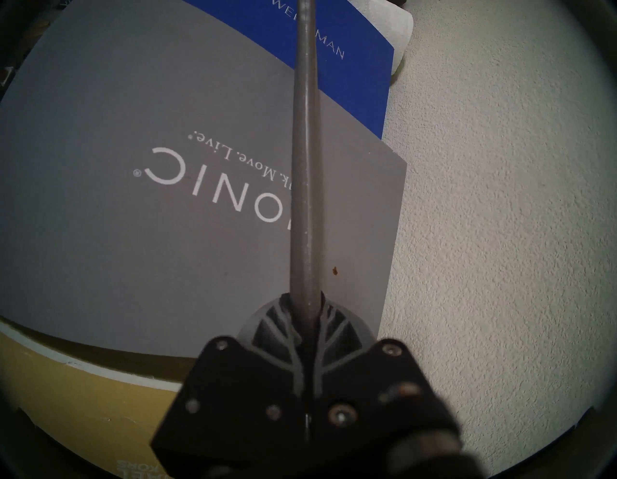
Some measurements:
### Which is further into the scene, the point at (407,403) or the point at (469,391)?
The point at (469,391).

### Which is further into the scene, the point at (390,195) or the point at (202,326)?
The point at (390,195).

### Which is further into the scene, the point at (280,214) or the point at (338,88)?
The point at (338,88).

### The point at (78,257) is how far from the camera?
8.0 centimetres.

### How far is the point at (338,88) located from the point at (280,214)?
15.1 centimetres.

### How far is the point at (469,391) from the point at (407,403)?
16.4 centimetres.

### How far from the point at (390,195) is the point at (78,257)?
21.4 centimetres.

